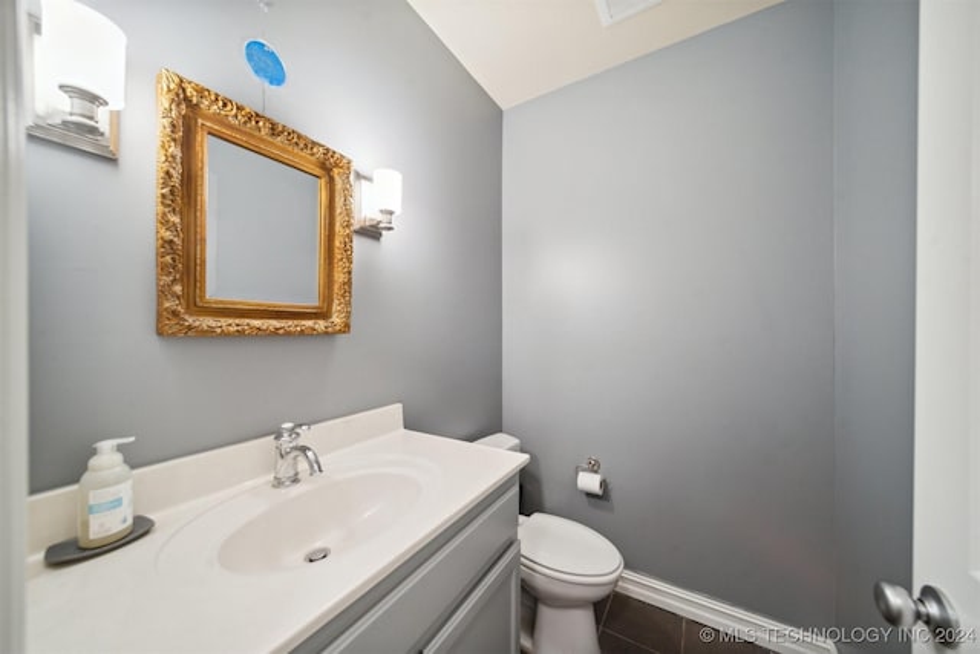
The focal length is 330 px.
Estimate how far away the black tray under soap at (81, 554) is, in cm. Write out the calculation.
Endpoints: (43, 561), (154, 523)
Physical span ≈ 18.8 cm
Apparent span = √((154 − 43)² + (561 − 523)²) = 117 px
Depth = focal length × physical span / apparent span = 330 × 18.8 / 117 = 53.0 cm
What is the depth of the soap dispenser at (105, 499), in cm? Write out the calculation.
Endpoints: (106, 439), (105, 545)
Physical span ≈ 17.7 cm
Apparent span = √((106 − 105)² + (545 − 439)²) = 106 px
Depth = focal length × physical span / apparent span = 330 × 17.7 / 106 = 55.1 cm
